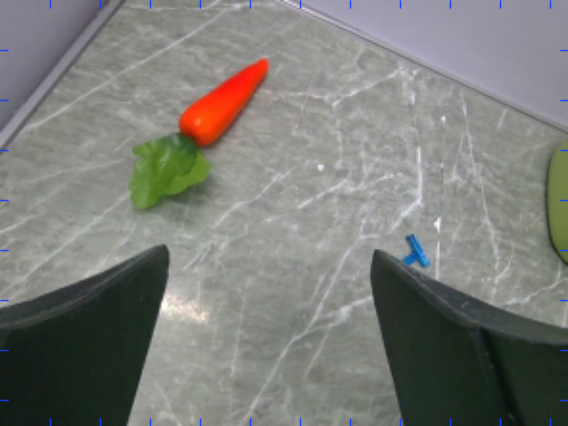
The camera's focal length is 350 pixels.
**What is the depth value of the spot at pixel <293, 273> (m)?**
0.383

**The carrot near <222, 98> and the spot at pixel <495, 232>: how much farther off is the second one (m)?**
0.080

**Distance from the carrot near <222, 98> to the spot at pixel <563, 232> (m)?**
0.499

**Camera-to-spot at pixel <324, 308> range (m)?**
0.377

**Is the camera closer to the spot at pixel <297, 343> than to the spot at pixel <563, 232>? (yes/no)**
yes

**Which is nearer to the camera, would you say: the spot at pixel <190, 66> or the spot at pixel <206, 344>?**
spot at pixel <206, 344>

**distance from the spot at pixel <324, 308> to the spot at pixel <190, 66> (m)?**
0.353

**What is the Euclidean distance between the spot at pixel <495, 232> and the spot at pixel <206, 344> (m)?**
0.419

